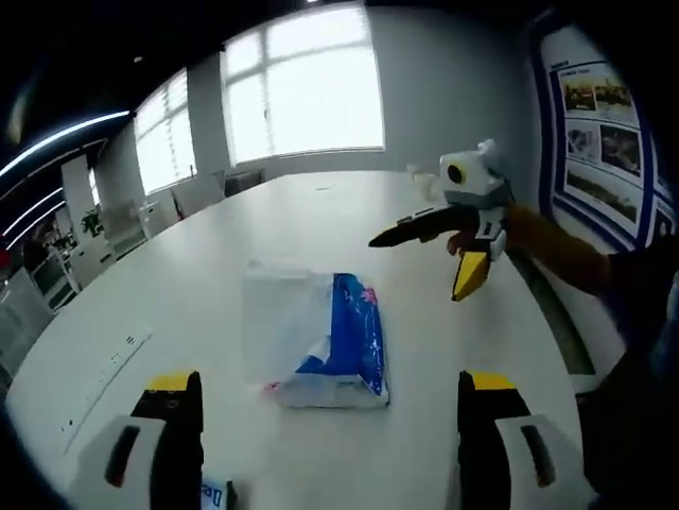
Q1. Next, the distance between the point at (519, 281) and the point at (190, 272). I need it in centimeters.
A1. 62.7 cm

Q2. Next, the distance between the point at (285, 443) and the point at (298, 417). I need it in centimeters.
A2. 2.8 cm

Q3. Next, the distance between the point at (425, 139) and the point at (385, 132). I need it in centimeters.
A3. 36.3 cm

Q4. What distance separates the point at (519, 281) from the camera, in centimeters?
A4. 28.7 cm

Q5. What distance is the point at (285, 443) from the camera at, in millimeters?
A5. 141 mm

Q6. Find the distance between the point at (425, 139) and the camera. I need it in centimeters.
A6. 160.9 cm

